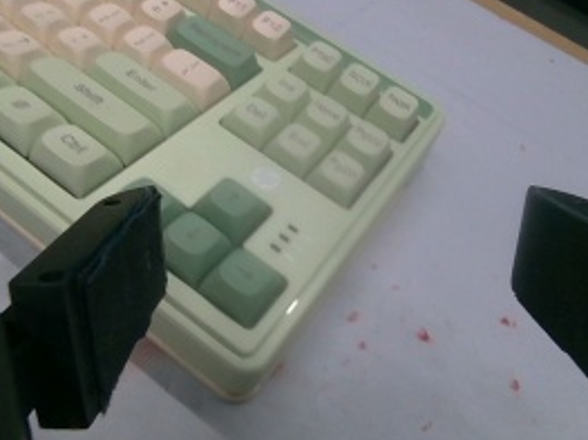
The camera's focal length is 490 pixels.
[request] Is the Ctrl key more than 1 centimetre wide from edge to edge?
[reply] yes
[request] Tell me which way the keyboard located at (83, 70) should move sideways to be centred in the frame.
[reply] right
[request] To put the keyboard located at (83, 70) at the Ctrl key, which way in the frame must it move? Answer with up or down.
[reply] down
